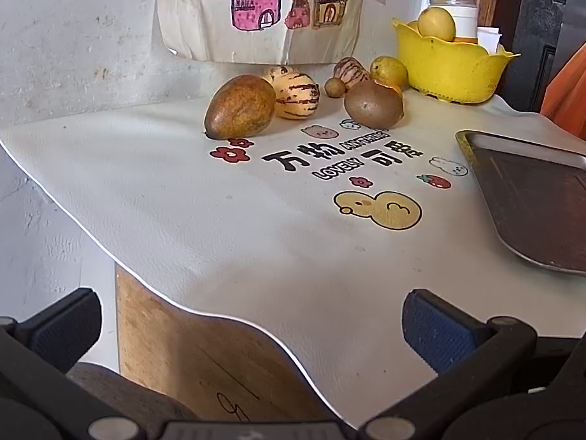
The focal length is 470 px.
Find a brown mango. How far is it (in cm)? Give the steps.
Pixel: (240, 106)
Edges: (207, 107), (275, 107)
Span in the image = 275 - 207 = 68 px
Actual span ≈ 5.8 cm
Depth = focal length * actual span / span in the image = 470 * 5.8 / 68 = 40.1 cm
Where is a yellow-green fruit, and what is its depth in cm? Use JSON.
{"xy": [390, 71], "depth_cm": 66.0}
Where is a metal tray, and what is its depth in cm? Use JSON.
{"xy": [558, 208], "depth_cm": 36.6}
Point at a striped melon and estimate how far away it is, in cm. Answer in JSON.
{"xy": [297, 95], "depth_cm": 46.4}
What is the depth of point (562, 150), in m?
0.49
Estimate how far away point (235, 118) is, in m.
0.39
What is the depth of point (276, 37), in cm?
55.0
